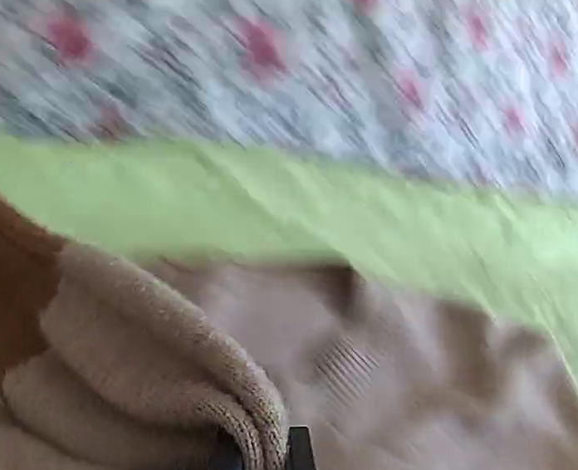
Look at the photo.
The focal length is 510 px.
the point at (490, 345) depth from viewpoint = 35.5cm
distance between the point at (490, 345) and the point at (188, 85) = 30.9cm
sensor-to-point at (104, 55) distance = 35.4cm
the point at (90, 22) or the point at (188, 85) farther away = the point at (188, 85)
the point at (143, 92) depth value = 38.7cm
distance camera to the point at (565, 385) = 34.6cm
